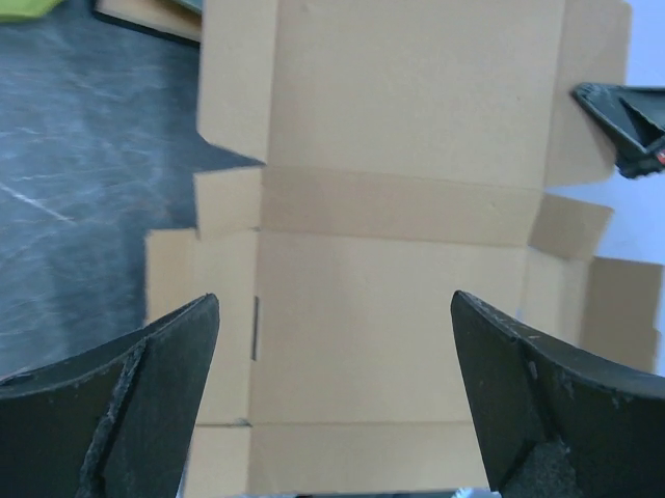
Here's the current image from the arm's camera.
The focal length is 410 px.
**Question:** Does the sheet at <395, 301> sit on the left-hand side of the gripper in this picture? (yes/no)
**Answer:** no

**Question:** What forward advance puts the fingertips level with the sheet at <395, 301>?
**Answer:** Approx. 4.7 inches.

